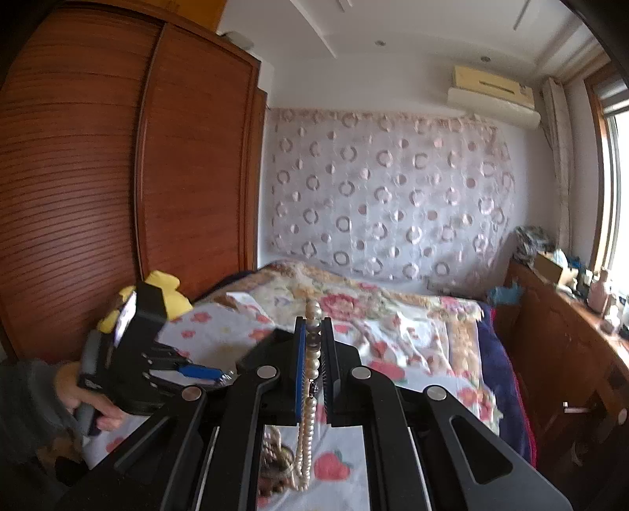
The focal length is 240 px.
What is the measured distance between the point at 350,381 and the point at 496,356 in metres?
1.14

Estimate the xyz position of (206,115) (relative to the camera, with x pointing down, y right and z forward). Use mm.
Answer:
(-746, -533, 957)

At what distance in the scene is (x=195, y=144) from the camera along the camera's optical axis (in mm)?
955

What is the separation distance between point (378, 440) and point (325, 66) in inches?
105.98

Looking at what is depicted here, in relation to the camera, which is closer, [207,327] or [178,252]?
[207,327]

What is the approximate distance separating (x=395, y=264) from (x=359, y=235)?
422 mm

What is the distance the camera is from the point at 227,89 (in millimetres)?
1003

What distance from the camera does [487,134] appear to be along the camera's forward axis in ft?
4.75

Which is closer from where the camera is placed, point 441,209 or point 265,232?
point 441,209

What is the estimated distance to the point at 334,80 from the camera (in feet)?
6.02

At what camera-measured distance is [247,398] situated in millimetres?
61

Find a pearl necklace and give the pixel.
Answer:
(311, 389)

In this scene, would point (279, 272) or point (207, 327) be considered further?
point (279, 272)

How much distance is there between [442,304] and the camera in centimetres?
125.1

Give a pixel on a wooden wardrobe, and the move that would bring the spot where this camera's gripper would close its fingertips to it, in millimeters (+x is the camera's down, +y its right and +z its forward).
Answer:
(118, 197), offset (-302, -763, 560)

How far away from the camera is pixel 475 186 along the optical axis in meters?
1.63

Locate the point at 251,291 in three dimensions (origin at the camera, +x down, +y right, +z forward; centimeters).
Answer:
(13.5, -31.9, 120.3)

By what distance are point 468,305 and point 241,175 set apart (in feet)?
5.06

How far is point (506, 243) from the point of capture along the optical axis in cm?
163.1
